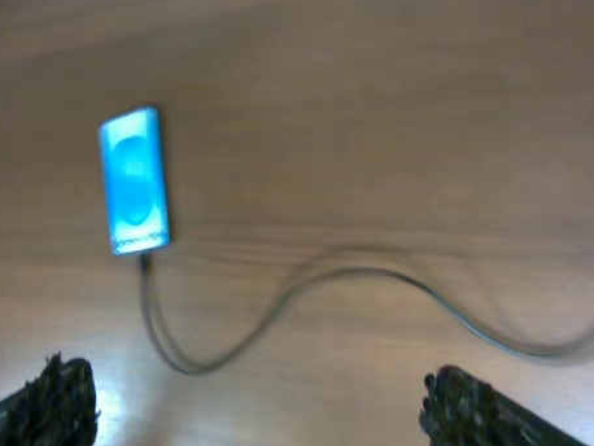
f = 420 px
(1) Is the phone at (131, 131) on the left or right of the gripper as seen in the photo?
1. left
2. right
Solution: 1
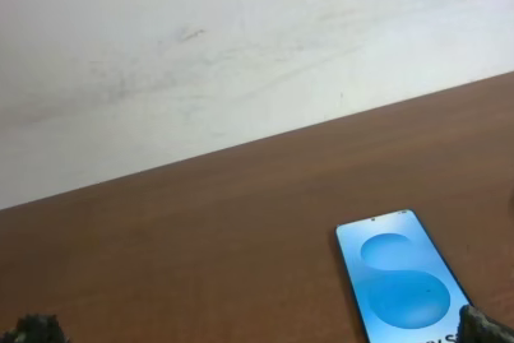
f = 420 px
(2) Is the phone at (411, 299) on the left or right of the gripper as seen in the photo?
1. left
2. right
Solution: 2
